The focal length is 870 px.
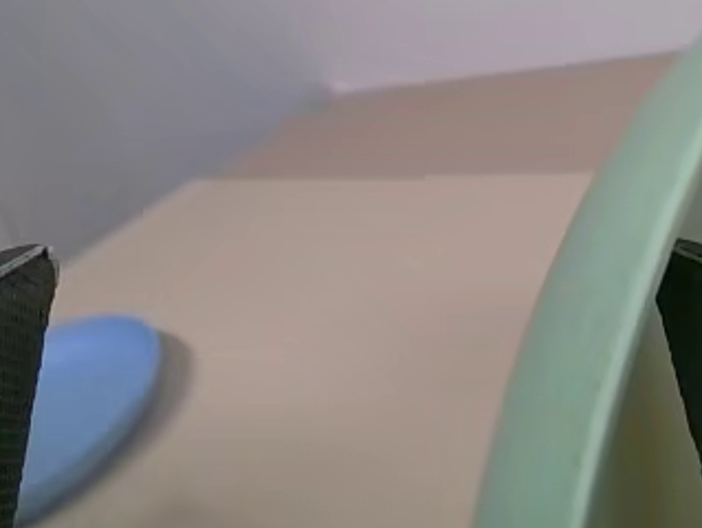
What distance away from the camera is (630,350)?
86mm

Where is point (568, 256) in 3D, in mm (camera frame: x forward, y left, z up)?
(93, -23, 1)

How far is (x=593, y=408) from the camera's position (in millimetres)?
83

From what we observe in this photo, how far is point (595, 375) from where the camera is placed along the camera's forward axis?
0.085 m

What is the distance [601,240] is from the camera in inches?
3.59

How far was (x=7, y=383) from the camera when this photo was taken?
8.4cm

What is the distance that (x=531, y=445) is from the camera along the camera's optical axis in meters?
0.085

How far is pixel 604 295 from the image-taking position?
0.088 meters

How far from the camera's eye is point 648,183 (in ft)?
0.297

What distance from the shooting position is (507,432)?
87mm

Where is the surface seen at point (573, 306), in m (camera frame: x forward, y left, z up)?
(0.089, -0.022, -0.004)

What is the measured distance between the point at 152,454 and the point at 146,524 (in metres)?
0.053

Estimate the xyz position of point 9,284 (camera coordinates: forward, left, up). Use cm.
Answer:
(8.6, 3.5, -0.2)
